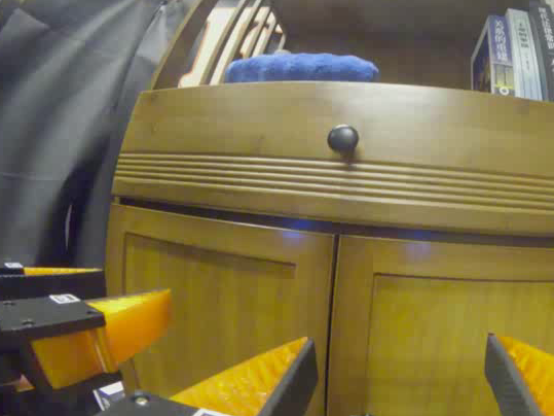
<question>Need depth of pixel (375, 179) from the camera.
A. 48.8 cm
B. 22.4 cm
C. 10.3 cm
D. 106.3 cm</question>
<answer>B</answer>
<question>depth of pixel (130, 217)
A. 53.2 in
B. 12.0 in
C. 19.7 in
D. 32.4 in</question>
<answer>B</answer>
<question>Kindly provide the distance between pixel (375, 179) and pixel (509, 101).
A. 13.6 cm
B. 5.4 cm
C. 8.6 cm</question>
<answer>A</answer>
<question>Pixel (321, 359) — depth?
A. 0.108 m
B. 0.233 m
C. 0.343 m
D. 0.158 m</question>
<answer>B</answer>
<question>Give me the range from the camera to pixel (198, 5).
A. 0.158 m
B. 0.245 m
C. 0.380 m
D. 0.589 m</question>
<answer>C</answer>
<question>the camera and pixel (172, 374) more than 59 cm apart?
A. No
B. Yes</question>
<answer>A</answer>
